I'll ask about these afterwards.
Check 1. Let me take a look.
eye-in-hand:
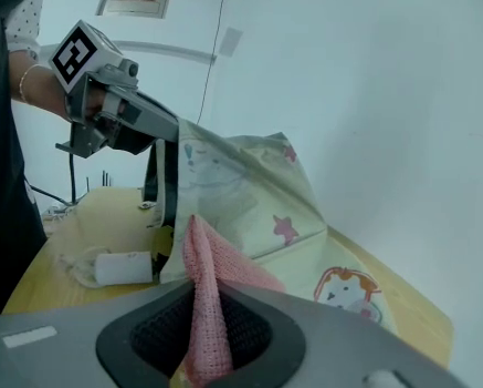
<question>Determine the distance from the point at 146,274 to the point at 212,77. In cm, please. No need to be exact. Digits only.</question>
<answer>127</answer>
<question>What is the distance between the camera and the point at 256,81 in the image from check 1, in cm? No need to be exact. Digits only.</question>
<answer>76</answer>
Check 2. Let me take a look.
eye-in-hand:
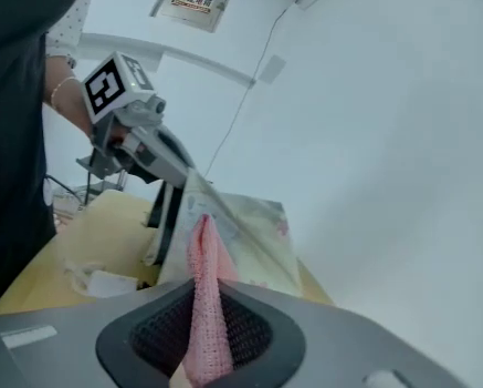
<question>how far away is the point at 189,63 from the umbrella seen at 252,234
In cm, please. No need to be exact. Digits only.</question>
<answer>123</answer>
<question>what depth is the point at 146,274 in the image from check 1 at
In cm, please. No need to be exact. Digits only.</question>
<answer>14</answer>
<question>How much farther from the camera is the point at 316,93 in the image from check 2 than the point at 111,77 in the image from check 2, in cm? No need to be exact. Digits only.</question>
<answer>52</answer>
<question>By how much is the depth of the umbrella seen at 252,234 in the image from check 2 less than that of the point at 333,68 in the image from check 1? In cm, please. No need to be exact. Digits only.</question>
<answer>22</answer>
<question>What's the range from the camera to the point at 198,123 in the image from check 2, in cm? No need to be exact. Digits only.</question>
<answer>110</answer>
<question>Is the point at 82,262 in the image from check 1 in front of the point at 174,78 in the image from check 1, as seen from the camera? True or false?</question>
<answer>true</answer>
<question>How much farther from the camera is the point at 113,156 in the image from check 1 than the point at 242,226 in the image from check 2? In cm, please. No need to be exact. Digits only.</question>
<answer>71</answer>
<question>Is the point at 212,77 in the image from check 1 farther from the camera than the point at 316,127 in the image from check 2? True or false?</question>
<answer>true</answer>
